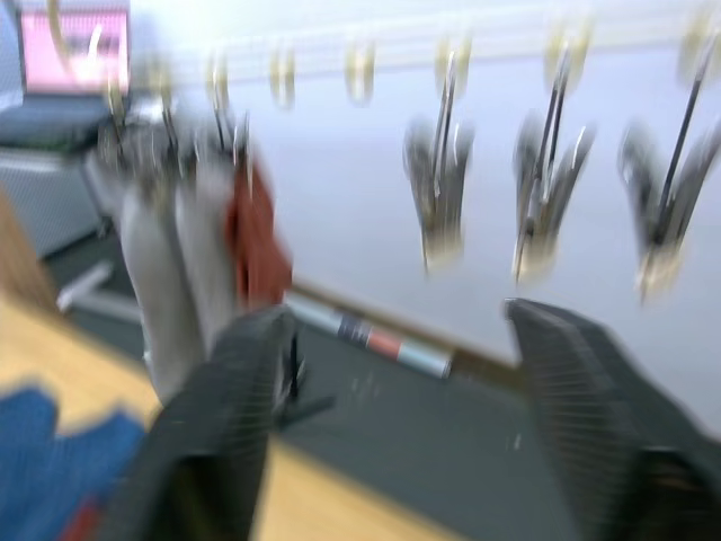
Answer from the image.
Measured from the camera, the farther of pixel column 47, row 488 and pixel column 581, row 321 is pixel column 47, row 488.
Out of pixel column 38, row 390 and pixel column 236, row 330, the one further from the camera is pixel column 38, row 390.
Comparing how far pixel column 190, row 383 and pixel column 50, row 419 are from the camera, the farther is pixel column 50, row 419.
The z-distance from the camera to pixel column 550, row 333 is 84 mm.
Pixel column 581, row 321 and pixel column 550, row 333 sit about 7 mm from each other.
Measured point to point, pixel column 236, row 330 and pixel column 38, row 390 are 373 mm apart.
